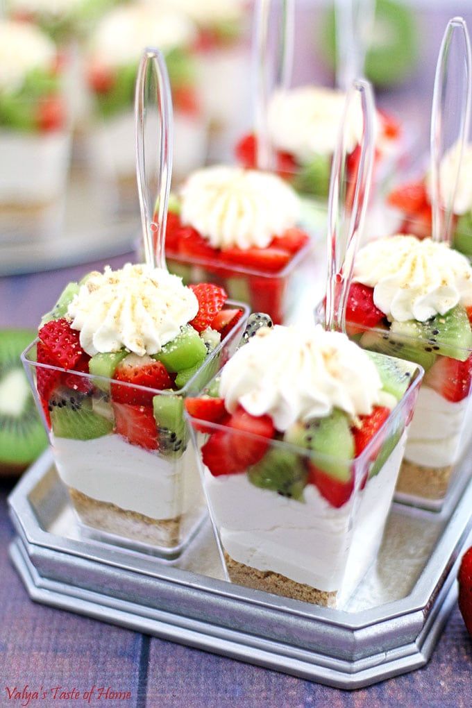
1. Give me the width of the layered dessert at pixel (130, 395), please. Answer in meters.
Roughly 0.042 meters.
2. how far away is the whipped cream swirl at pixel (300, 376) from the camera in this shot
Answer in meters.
Close to 0.318 meters.
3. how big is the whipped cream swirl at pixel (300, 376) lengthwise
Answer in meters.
I'd put the whipped cream swirl at pixel (300, 376) at 0.036 meters.
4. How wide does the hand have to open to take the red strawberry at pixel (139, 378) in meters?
Around 0.014 meters across.
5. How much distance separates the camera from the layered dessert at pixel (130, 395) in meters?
0.333 meters or so.
